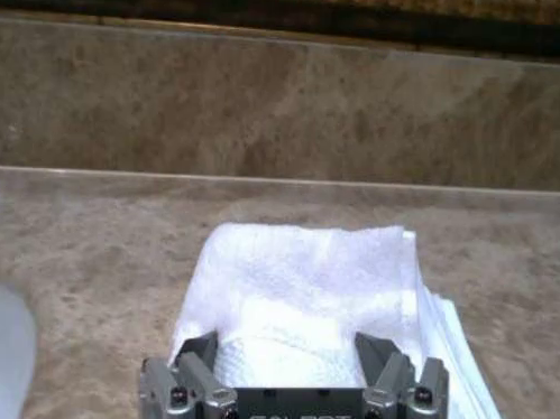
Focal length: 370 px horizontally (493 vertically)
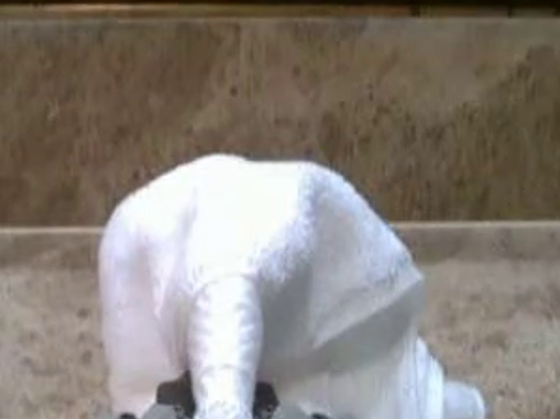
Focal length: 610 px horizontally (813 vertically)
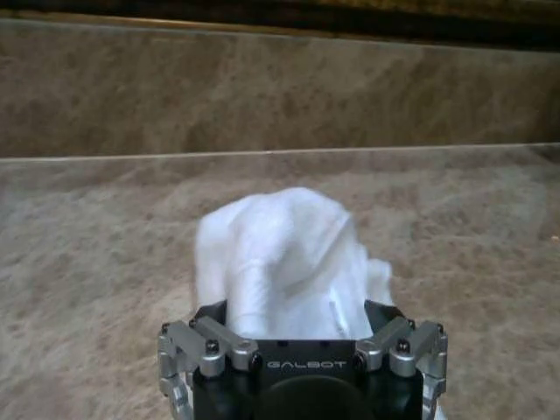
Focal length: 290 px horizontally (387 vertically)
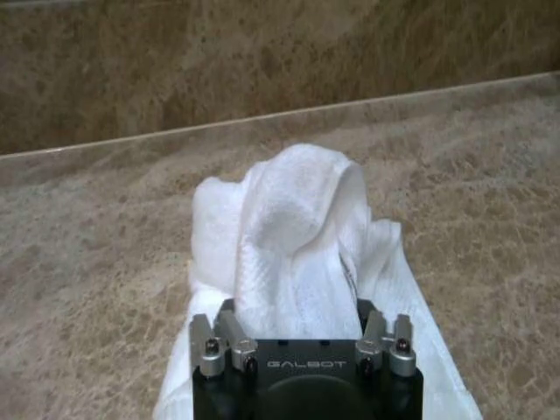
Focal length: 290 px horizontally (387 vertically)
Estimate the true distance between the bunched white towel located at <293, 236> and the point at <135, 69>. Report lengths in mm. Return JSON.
{"result_mm": 258}
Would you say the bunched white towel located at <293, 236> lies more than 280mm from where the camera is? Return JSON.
{"result": false}
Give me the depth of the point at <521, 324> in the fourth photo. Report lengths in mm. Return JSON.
{"result_mm": 216}
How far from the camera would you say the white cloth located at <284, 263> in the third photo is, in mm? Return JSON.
{"result_mm": 192}
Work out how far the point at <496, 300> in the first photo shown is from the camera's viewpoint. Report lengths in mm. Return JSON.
{"result_mm": 302}
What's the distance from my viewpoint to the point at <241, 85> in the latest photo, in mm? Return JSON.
{"result_mm": 358}
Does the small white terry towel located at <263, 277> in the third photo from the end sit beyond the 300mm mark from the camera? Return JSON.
{"result": false}
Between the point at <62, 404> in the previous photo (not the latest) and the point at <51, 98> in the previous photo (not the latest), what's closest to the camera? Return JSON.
{"result": "point at <62, 404> in the previous photo (not the latest)"}
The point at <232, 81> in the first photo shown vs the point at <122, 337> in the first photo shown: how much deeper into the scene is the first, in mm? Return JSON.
{"result_mm": 168}
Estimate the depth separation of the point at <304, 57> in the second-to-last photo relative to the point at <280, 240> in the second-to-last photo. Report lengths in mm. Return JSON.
{"result_mm": 159}
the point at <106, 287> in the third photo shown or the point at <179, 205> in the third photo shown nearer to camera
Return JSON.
{"result": "point at <106, 287> in the third photo shown"}
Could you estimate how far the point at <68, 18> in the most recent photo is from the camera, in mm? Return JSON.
{"result_mm": 288}
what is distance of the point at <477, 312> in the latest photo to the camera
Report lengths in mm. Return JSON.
{"result_mm": 222}
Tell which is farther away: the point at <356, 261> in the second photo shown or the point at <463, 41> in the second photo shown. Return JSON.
{"result": "point at <463, 41> in the second photo shown"}
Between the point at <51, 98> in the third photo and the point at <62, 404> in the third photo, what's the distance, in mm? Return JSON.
{"result_mm": 257}
